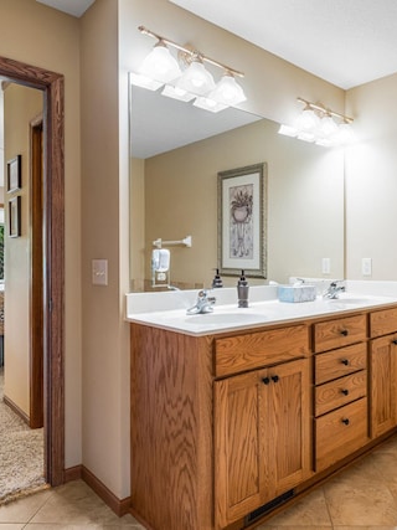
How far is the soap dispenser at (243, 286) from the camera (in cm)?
229.7
